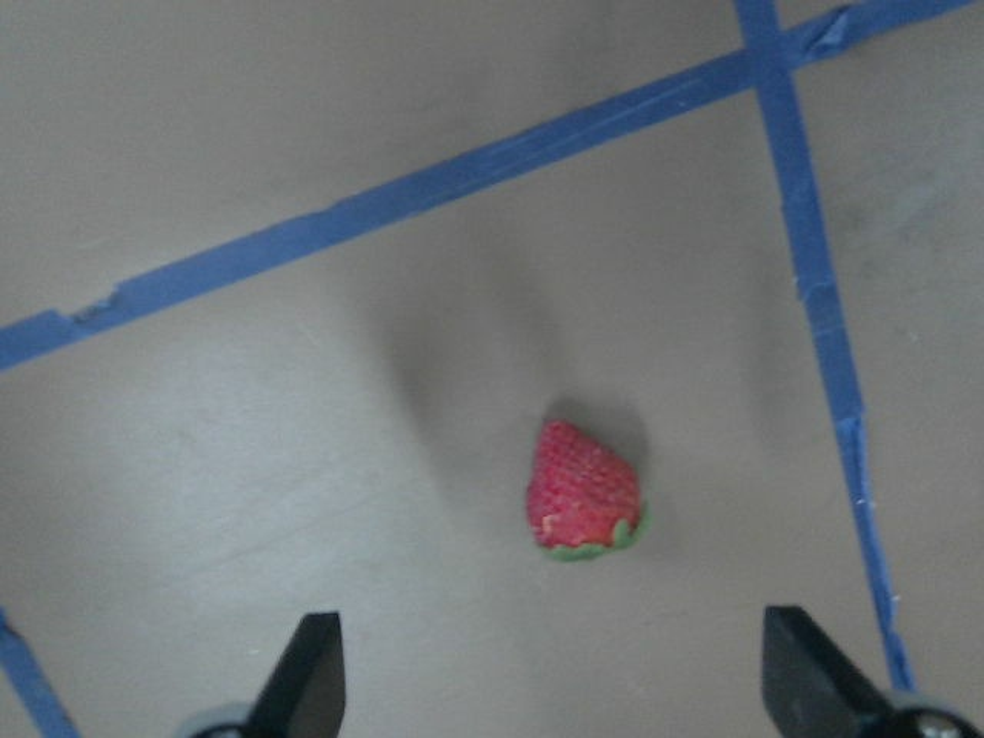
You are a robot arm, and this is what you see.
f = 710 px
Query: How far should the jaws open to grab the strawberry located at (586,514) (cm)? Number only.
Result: 2.8
